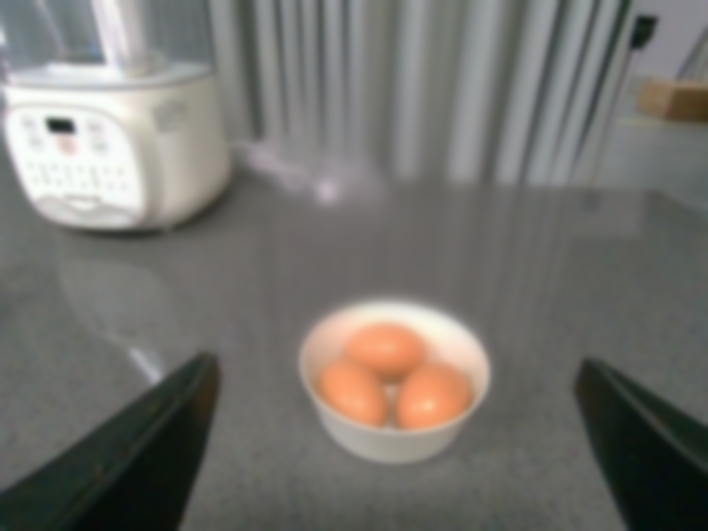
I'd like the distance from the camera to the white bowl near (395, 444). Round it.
The depth is 0.24 m.
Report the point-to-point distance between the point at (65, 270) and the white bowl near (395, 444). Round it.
About 0.40 m.
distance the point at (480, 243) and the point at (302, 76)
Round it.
Roughly 0.37 m.
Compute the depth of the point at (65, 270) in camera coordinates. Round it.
About 0.46 m from the camera.
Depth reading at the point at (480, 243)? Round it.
Close to 0.53 m.
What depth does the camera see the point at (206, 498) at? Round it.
Close to 0.25 m.
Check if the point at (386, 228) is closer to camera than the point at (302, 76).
yes
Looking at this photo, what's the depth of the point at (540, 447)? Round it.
Its depth is about 0.28 m.
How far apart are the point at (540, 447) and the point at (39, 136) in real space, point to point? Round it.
Estimated: 0.54 m.
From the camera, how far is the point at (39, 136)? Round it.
It's 0.45 m away.
